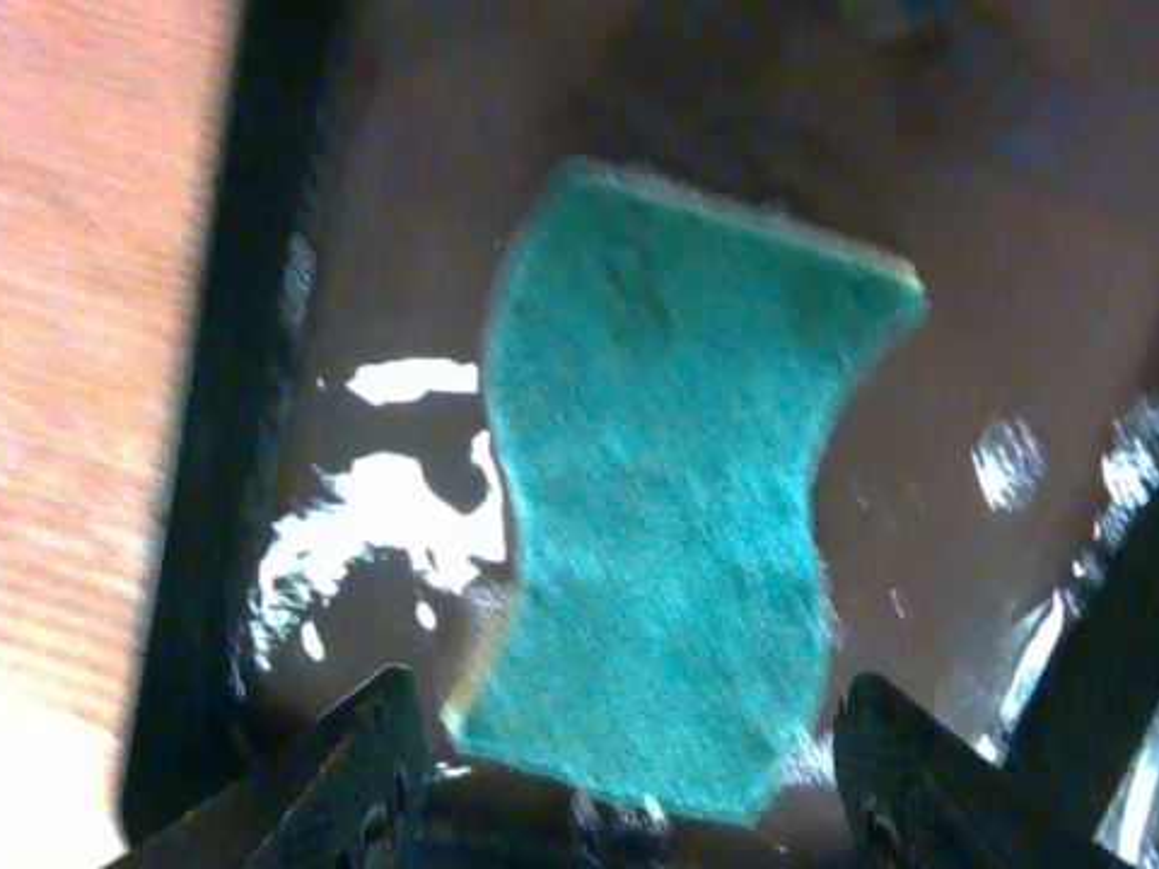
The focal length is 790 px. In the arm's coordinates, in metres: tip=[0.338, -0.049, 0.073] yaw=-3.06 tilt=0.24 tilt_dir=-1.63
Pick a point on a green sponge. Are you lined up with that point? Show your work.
Green sponge: at (674, 483)
Where the gripper would land: (618, 520)
Error right in the picture ~ 0.012 m
Error up in the picture ~ 0.008 m
Picture right, in the arm's axes = (cos(yaw), sin(yaw)) = (cos(-3.06), sin(-3.06)) = (-0.997, -0.082)
Picture up, in the arm's axes = (-sin(yaw), cos(yaw)) = (0.082, -0.997)
Move = error right * picture right + error up * picture up = 0.012 * (-0.997, -0.082) + 0.008 * (0.082, -0.997) = (-0.011, -0.009) m
Goal = tip + move = (0.338, -0.049) + (-0.011, -0.009) = (0.327, -0.058) m
Distance to move = sqrt((-0.011)**2 + (-0.009)**2) = 0.014 m
Lined up (within 0.02 m)? 0.014 < 0.02, so yes
